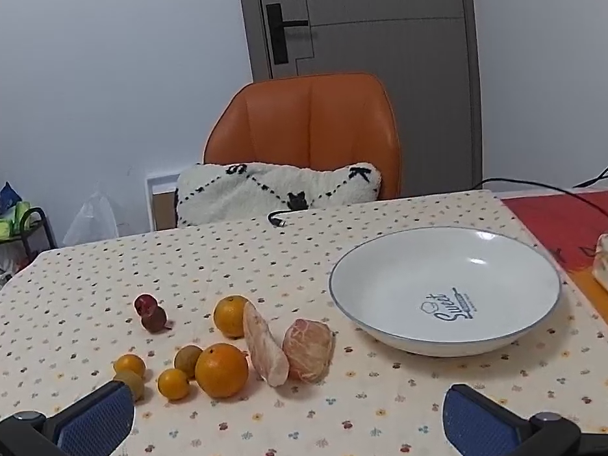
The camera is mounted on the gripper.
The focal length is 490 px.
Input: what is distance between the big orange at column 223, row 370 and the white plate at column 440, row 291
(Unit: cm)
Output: 22.8
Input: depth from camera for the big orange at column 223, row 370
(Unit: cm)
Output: 36.4
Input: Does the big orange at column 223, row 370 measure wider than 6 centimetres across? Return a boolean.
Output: false
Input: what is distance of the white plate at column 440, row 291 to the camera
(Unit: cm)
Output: 46.1
